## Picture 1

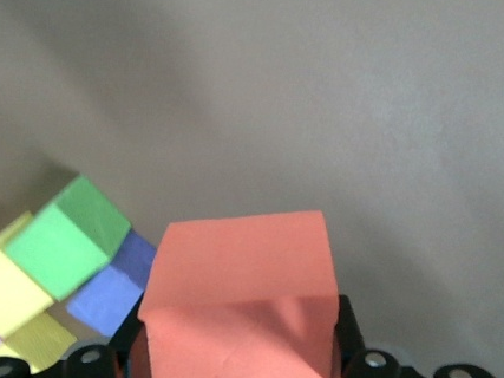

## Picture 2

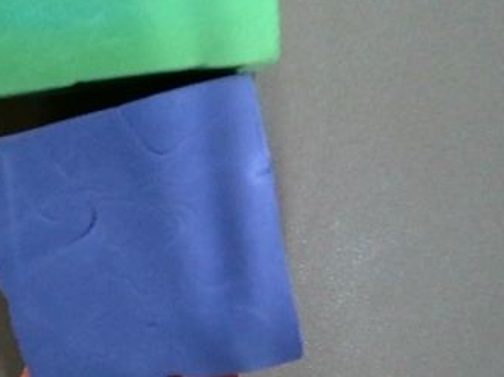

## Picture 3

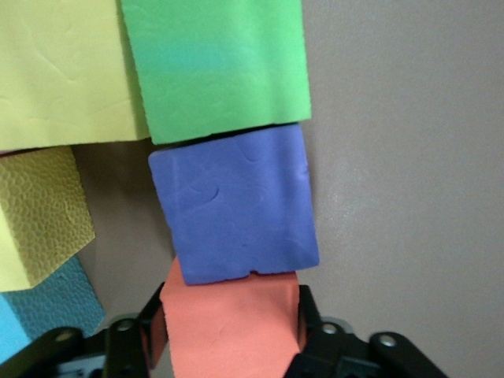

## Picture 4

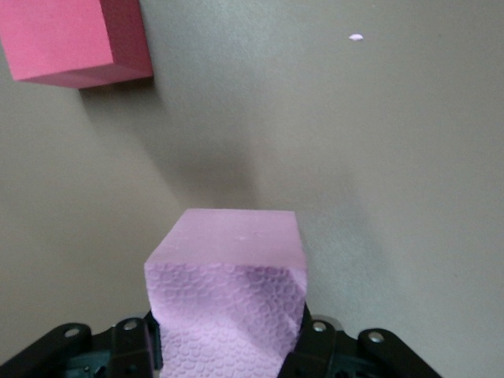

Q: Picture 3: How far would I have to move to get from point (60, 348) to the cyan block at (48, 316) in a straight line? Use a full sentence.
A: The distance from point (60, 348) to the cyan block at (48, 316) is 77 mm.
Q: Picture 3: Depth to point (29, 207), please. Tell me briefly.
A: In camera coordinates, point (29, 207) has a depth of 139 mm.
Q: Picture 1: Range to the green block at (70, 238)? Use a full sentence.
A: The distance from the camera to the green block at (70, 238) comes out to 355 mm.
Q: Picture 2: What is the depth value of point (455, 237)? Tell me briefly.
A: The distance between the lens and point (455, 237) is 180 mm.
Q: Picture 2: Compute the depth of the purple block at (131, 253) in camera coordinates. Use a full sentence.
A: The purple block at (131, 253) is at a depth of 115 mm.
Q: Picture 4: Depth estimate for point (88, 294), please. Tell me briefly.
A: The scene depth at point (88, 294) is 272 mm.
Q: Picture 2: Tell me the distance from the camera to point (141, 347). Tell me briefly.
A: Point (141, 347) is at a depth of 119 mm.
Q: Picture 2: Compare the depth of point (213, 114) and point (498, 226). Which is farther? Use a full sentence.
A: When point (213, 114) and point (498, 226) are compared by camera distance, the farther is point (498, 226).
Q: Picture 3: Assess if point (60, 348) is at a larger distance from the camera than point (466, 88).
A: Nope.
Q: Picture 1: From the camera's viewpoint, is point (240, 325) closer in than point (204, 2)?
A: Yep.
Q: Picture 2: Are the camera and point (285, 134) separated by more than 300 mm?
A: Nope.
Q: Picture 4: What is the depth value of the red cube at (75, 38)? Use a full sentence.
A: The estimated depth of the red cube at (75, 38) from the camera is 161 mm.
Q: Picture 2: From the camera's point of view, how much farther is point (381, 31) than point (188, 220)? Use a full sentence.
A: How much farther point (381, 31) is than point (188, 220) from the camera: 53 mm.
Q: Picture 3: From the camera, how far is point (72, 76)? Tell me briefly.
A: From the lens, point (72, 76) is about 110 mm away.
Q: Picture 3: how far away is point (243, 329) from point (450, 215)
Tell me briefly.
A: The 3D distance between point (450, 215) and point (243, 329) comes to 133 mm.
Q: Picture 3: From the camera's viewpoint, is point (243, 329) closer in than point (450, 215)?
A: Yep.
